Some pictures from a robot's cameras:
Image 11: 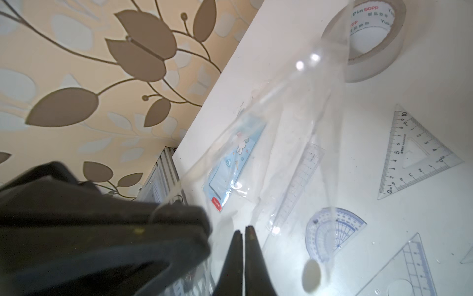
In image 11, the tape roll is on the right.
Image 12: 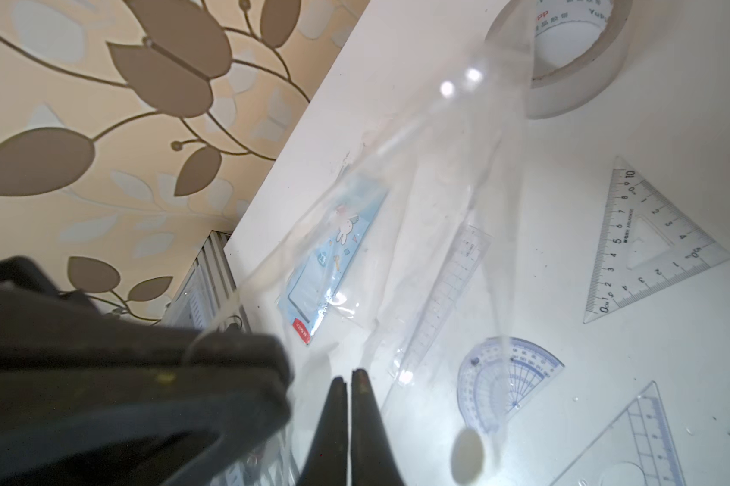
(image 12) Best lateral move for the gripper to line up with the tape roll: right.
